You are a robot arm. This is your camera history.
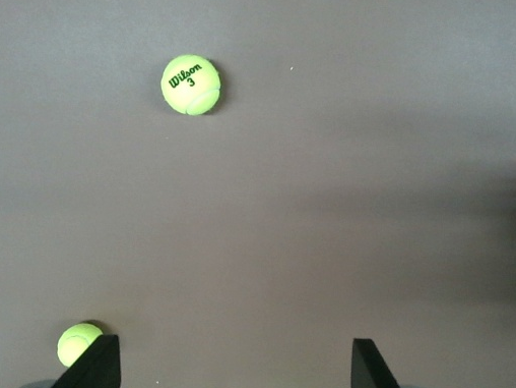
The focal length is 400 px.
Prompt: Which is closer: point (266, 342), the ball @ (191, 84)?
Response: The ball @ (191, 84) is closer to the camera.

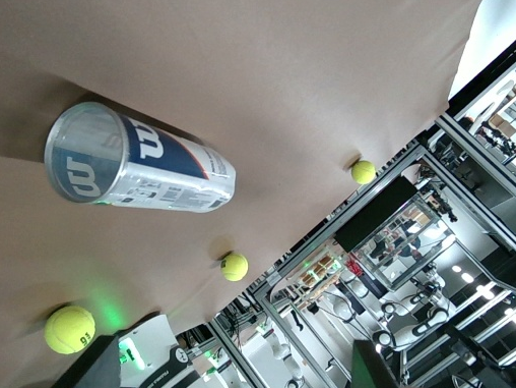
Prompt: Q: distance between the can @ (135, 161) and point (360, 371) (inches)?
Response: Estimated: 9 in.

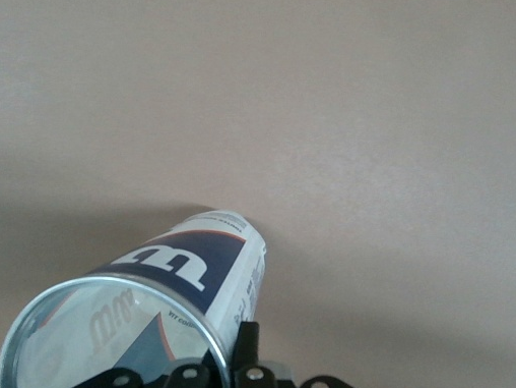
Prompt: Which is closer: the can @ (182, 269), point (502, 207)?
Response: The can @ (182, 269) sits closer.

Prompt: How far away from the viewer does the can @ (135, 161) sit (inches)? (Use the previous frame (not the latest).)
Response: Roughly 12 in from the viewpoint.

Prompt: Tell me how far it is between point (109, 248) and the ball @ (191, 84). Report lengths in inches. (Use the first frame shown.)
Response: Around 11 in.

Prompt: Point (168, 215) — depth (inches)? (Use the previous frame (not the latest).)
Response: It's about 22 in away.

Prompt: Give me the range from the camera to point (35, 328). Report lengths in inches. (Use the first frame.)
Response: Approximately 24 in.

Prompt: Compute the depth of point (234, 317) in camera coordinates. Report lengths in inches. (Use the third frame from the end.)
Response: That's 24 in.

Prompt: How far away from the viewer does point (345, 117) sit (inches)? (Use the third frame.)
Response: It's about 14 in away.

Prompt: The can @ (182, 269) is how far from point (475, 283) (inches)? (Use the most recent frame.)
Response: My estimate is 15 in.

